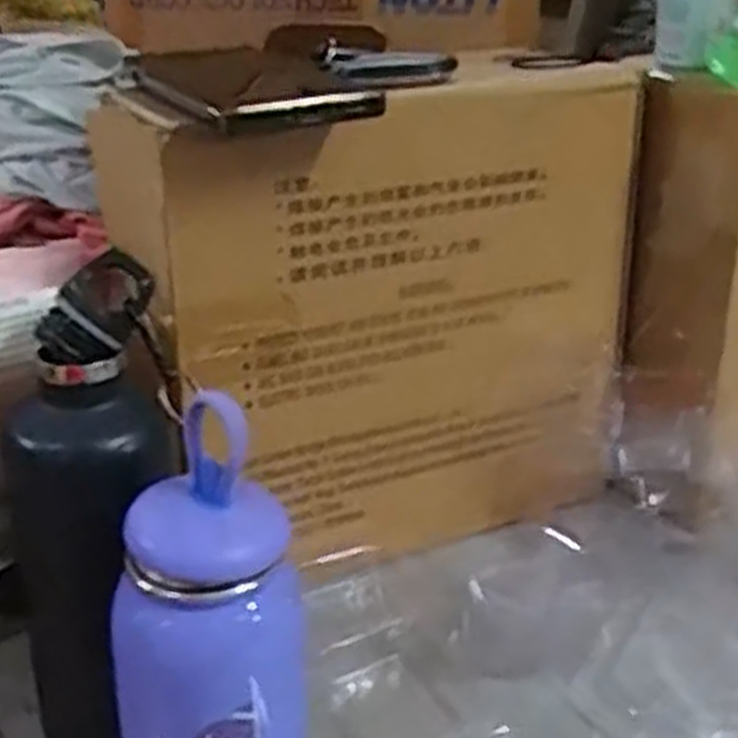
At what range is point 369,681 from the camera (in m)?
0.534

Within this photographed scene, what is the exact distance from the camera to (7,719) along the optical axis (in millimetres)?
520

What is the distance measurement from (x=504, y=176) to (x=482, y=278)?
5.8cm

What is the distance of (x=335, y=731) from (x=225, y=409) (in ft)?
0.681

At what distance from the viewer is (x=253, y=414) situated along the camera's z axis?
547 millimetres

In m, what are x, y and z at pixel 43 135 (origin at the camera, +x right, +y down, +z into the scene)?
(-0.191, -0.137, 0.607)

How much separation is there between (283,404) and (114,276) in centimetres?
14.9

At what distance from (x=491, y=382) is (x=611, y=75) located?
0.187 metres

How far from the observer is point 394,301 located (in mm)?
559

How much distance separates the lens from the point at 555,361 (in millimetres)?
621

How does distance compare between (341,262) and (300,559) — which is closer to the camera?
(341,262)

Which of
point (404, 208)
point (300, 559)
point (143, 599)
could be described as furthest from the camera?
point (300, 559)

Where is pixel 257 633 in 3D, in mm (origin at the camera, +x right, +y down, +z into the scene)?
(-42, 99, 396)

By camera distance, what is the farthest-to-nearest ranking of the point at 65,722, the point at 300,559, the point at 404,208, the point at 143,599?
the point at 300,559
the point at 404,208
the point at 65,722
the point at 143,599

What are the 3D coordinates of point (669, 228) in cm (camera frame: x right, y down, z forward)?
(17.5, -8.2, 60.0)

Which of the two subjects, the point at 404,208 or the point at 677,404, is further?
the point at 677,404

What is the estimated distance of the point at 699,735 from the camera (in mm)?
488

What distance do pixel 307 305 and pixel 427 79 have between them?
134mm

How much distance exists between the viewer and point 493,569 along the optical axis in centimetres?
56.4

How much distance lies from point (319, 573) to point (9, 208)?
0.937ft

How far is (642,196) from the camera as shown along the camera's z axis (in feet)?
1.977

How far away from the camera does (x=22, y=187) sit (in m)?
0.614
